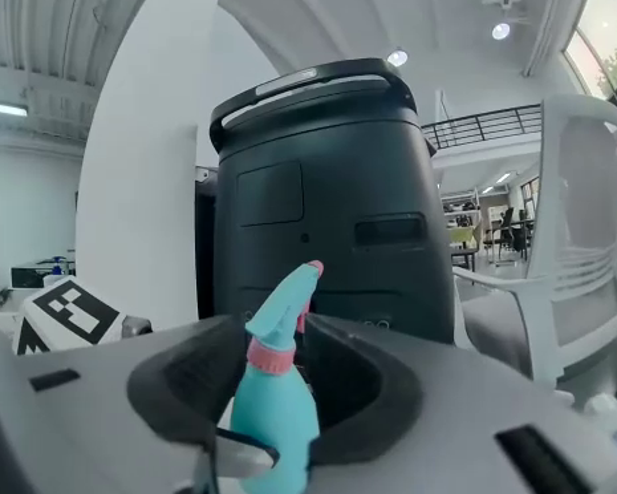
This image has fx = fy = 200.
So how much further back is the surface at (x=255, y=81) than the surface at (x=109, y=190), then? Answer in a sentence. The depth offset of the surface at (x=255, y=81) relative to the surface at (x=109, y=190) is 63.7 inches.
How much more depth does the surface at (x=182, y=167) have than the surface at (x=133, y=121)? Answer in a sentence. Subtracting the depth of the surface at (x=133, y=121) from that of the surface at (x=182, y=167) gives 4.4 inches.
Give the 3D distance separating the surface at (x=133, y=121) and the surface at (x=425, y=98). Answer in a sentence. Between the surface at (x=133, y=121) and the surface at (x=425, y=98), the distance is 257.4 inches.
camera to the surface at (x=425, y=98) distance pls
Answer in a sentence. The range from the camera to the surface at (x=425, y=98) is 169.1 inches.
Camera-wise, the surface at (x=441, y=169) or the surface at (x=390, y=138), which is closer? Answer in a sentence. Of the two, the surface at (x=441, y=169) and the surface at (x=390, y=138), the one nearest the camera is the surface at (x=390, y=138).
